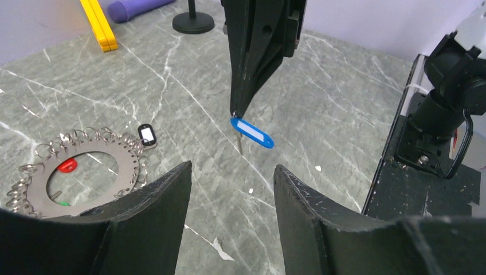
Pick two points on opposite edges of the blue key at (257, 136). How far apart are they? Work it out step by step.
Physical span ≈ 4.7 cm
Opposite edges: (230, 119), (273, 146)
Span in the image = √((273 − 230)² + (146 − 119)²) = 51 px
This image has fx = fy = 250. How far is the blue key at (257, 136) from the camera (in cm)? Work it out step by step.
Depth = focal length × physical span / span in the image = 250 × 4.7 / 51 = 23.0 cm
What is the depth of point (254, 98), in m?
0.460
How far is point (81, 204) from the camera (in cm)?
30.6
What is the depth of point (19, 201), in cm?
30.1
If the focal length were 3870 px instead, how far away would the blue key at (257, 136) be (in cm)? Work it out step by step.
Depth = focal length × physical span / span in the image = 3870 × 4.7 / 51 = 356.6 cm
